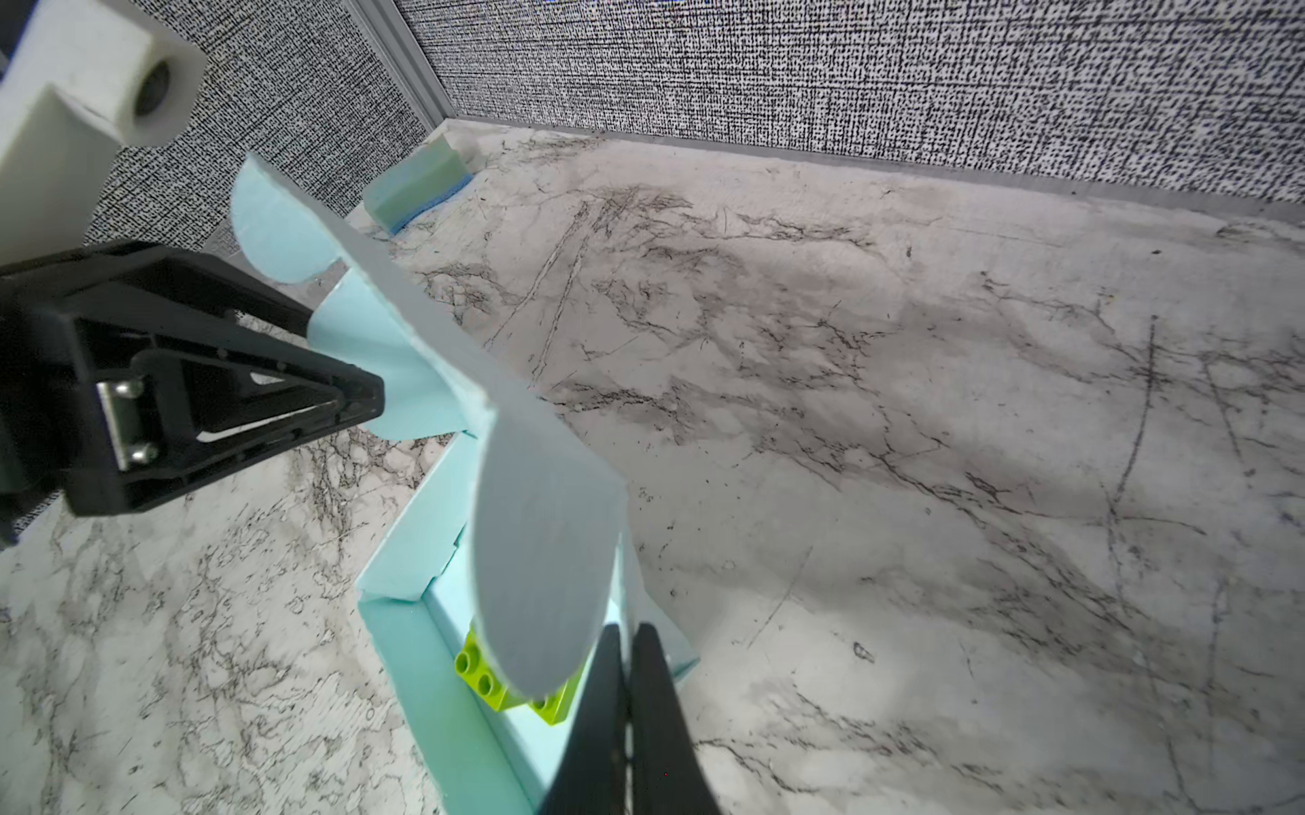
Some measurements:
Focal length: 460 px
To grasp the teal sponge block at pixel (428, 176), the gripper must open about 0.058 meters.
